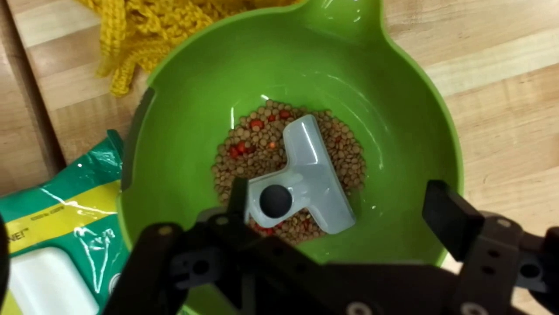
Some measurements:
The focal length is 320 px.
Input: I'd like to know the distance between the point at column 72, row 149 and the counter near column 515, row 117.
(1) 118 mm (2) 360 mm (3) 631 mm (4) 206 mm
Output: 2
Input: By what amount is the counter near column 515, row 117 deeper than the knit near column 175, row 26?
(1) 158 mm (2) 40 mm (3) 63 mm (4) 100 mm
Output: 3
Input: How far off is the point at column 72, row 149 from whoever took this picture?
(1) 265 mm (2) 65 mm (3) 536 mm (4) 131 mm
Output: 1
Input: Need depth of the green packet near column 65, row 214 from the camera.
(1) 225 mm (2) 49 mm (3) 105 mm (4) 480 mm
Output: 1
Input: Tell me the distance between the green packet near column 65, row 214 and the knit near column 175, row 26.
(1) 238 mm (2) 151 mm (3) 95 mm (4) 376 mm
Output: 2
